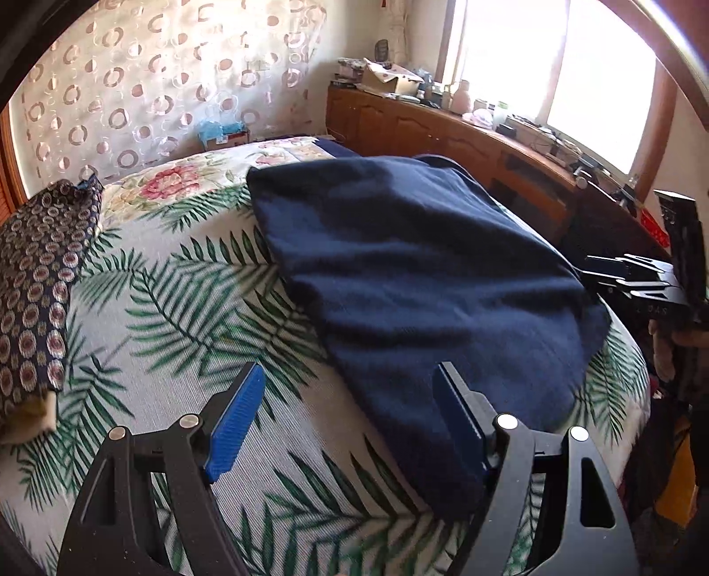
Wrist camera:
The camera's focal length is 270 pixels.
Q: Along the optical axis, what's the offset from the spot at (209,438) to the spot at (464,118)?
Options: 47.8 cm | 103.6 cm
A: 103.6 cm
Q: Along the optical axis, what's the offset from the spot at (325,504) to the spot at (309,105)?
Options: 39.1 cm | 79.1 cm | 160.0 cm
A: 160.0 cm
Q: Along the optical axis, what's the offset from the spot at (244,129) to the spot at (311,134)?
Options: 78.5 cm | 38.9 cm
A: 38.9 cm
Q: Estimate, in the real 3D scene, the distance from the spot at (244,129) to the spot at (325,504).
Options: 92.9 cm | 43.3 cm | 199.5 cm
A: 199.5 cm
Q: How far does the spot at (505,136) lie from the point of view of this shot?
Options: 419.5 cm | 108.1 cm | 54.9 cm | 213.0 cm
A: 108.1 cm
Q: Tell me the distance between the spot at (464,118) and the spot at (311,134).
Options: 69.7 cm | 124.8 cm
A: 124.8 cm
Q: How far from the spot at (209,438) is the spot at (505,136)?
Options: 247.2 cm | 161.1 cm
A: 161.1 cm
